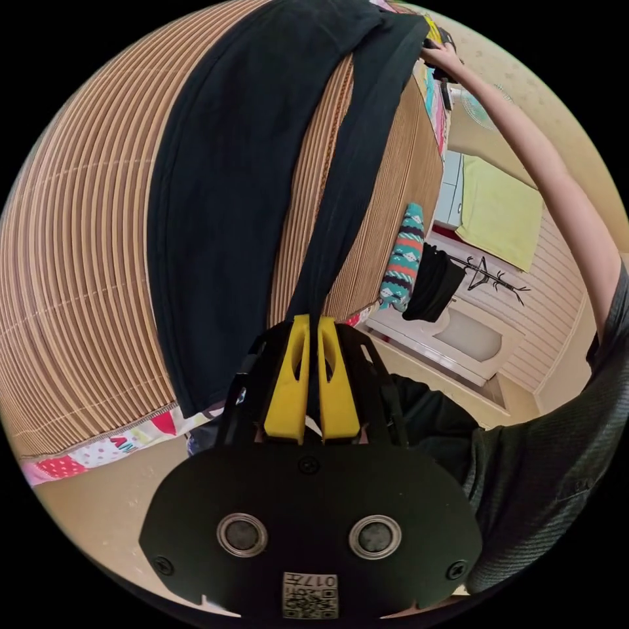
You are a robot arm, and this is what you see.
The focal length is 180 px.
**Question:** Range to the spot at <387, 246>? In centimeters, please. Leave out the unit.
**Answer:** 48.6

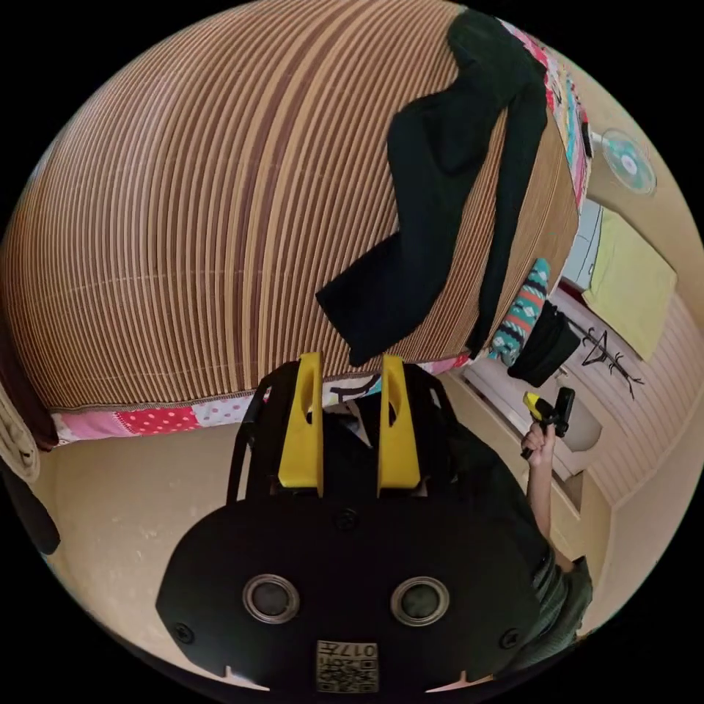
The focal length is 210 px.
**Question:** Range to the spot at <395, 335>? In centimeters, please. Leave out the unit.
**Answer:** 29.4

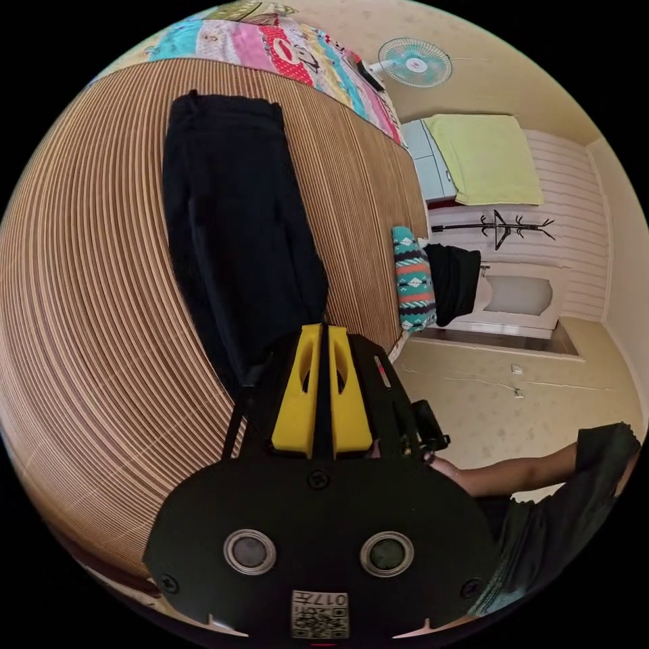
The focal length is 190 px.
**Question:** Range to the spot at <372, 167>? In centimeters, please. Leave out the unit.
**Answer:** 44.2

